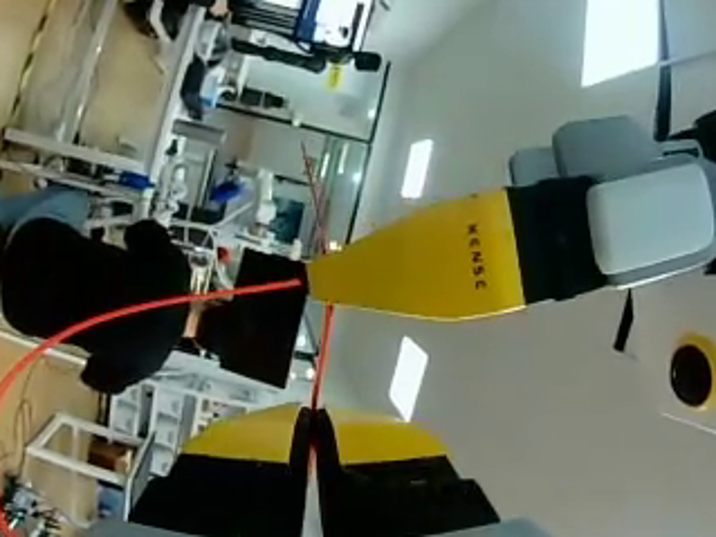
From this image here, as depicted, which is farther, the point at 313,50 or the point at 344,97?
the point at 344,97

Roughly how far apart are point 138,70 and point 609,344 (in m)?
3.45

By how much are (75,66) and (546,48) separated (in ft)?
9.17

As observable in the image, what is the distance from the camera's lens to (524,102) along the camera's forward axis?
9.314 ft

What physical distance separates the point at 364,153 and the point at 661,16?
4505mm

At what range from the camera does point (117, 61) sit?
2571 mm

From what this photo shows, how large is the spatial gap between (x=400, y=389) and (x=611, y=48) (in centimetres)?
303.5

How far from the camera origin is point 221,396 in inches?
173.26

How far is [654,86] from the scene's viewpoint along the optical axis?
5.441 ft

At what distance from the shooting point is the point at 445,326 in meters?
3.40

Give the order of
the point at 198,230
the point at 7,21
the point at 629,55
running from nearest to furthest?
the point at 7,21 < the point at 629,55 < the point at 198,230

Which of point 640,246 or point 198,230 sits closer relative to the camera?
point 640,246

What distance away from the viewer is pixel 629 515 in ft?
4.54

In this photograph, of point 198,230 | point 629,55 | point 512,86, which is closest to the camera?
point 629,55

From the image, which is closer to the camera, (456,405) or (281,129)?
(456,405)

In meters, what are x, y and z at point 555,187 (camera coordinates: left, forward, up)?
(-0.045, 0.100, 0.017)

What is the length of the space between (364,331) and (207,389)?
1799 mm

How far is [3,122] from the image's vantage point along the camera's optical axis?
148.9 cm

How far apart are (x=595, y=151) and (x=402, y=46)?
18.963 ft

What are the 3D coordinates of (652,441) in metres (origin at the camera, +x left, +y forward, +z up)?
(-1.079, 1.412, -0.667)

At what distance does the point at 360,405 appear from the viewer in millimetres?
4765

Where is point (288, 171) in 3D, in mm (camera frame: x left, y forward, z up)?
(870, 5802, 1205)

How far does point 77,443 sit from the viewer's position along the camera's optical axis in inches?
122.98
